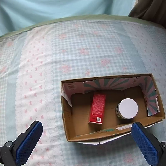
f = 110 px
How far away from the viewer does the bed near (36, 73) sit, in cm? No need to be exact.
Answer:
41 centimetres.
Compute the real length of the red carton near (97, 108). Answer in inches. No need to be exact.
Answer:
Around 4 inches, longest side.
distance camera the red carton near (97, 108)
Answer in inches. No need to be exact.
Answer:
Maybe 13 inches.
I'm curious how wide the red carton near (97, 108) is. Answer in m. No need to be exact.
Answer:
It measures about 0.04 metres.
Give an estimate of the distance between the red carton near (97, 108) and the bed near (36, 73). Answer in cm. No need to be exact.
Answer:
30 centimetres
